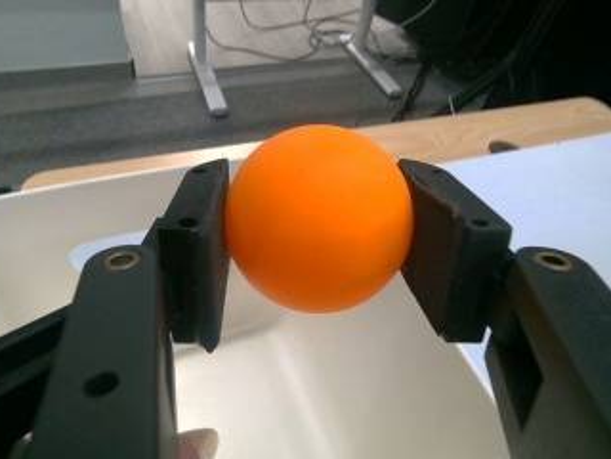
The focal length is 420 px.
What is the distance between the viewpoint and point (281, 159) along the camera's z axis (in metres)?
0.10

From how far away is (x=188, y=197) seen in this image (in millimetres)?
91

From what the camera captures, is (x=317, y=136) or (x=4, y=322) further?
(x=4, y=322)

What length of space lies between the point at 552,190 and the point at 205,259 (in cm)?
48.5

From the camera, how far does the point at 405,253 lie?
10.4cm

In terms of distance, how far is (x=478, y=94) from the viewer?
160.2 centimetres

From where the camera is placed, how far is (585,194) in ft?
1.54

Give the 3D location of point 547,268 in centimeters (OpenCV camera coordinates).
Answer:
(4.3, 0.7, 7.5)

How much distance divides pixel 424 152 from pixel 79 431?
0.51m

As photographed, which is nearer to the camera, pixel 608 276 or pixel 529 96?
pixel 608 276

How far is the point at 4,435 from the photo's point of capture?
6.1 centimetres

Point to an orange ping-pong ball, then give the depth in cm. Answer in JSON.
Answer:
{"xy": [317, 218], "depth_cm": 9.1}

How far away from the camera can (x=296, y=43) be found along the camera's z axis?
208.3cm

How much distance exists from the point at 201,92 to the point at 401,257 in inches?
67.97

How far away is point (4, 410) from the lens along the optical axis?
0.06 m

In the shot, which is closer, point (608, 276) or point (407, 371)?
point (407, 371)

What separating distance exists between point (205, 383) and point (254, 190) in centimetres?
21.1

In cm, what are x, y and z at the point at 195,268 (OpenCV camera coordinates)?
(-2.2, 0.8, 8.0)
